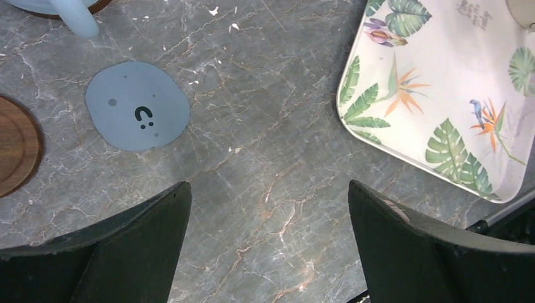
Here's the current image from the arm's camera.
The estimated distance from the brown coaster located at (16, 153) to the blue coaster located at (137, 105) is 101 mm.
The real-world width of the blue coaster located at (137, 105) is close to 81 mm.
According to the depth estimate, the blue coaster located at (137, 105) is 252 mm from the camera.
